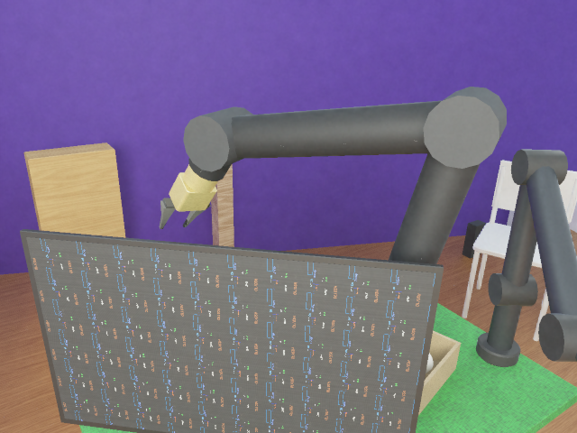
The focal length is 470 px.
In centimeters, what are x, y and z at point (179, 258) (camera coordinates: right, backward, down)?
(-15.2, -66.5, 5.9)

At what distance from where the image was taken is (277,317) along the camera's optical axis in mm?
680

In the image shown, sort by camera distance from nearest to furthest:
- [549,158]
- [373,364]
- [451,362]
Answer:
[373,364] < [549,158] < [451,362]

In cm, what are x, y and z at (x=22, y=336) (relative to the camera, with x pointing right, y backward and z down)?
(-140.1, -250.6, 63.5)

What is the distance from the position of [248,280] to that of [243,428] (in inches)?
10.96

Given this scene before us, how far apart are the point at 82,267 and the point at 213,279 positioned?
0.197m

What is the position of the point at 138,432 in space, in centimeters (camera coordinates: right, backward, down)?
(-25.7, -81.2, 36.9)

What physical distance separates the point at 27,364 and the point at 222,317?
81.82 inches

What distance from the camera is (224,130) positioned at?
733 mm

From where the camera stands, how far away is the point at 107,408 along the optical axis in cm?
79.9

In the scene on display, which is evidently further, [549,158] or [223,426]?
[549,158]

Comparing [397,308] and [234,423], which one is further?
[234,423]

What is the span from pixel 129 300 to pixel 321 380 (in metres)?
0.310

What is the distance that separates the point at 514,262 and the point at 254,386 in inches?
25.93

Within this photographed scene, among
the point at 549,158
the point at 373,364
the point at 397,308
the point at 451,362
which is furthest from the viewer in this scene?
the point at 451,362

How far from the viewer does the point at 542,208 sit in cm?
90.3

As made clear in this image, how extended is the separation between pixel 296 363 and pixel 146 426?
30.0cm

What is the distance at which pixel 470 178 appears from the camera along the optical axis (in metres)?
0.627

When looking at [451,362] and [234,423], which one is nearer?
[234,423]

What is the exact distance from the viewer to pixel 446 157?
60.0 cm

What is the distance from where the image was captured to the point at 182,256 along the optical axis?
0.663 meters

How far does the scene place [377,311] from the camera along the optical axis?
0.653 meters

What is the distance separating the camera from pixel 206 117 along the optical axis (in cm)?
73.7
